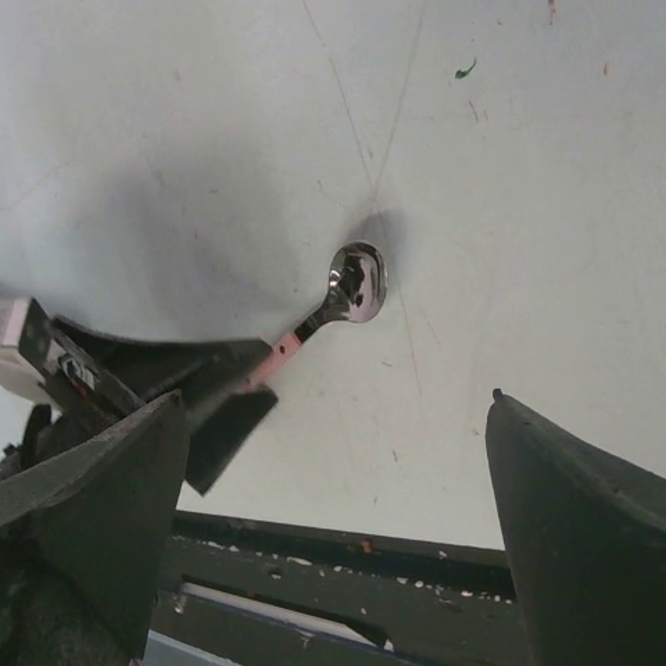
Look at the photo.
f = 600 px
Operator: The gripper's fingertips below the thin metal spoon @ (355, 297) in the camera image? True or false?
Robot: true
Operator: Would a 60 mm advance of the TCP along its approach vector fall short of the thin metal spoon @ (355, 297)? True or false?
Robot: true
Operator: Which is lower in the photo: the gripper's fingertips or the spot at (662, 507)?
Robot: the spot at (662, 507)
